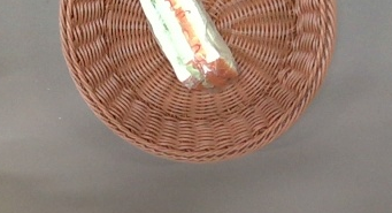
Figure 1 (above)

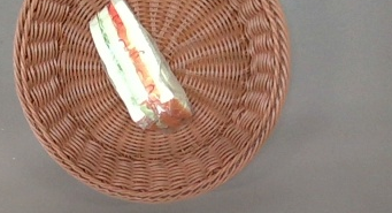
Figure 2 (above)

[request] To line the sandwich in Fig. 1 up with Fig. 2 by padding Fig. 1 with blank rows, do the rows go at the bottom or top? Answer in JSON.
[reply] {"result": "top"}
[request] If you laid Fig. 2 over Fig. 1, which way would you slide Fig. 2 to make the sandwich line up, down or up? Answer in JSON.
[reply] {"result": "up"}
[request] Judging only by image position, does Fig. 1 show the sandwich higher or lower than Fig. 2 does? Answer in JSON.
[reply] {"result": "higher"}
